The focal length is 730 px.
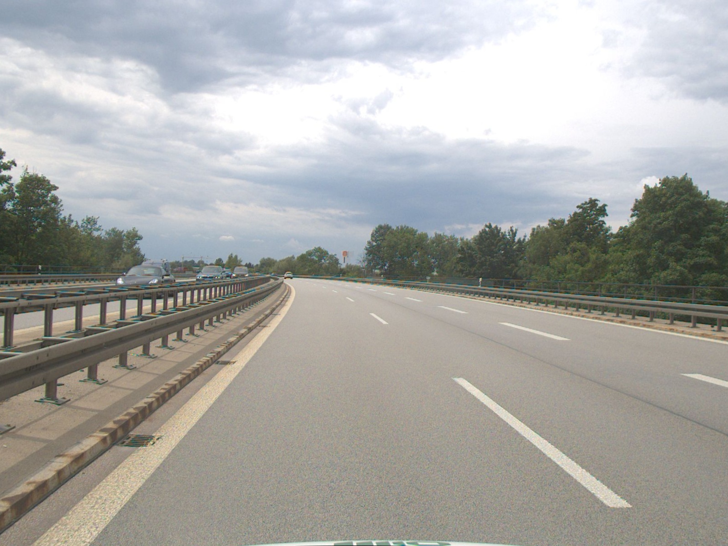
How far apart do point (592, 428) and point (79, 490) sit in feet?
15.4

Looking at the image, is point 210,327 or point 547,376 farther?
point 210,327

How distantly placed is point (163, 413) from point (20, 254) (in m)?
67.1

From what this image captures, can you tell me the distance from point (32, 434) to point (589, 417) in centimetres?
532

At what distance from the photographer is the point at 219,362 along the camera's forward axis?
39.8 ft

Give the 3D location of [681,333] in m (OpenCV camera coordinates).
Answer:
(7.86, 1.43, 18.31)

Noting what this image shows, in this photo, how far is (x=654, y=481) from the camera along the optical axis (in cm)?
538

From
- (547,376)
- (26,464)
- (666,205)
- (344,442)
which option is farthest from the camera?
(666,205)

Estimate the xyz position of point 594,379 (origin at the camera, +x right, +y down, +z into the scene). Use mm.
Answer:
(3296, 1455, 10582)

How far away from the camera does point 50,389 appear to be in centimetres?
734

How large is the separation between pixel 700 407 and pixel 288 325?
14.0m

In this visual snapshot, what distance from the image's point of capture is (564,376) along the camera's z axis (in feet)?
35.3

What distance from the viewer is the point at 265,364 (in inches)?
468

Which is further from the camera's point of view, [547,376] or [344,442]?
[547,376]

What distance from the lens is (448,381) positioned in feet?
33.3

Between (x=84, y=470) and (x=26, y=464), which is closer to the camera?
(x=26, y=464)

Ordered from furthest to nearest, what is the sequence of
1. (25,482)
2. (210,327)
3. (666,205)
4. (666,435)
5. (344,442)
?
1. (666,205)
2. (210,327)
3. (666,435)
4. (344,442)
5. (25,482)

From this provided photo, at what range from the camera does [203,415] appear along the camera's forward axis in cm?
764

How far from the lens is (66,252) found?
230ft

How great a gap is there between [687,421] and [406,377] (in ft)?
13.5

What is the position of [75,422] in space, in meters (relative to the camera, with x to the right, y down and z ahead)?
(-2.55, 1.26, 6.46)

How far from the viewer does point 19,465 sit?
509 centimetres

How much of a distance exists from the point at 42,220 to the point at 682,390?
71.5 metres
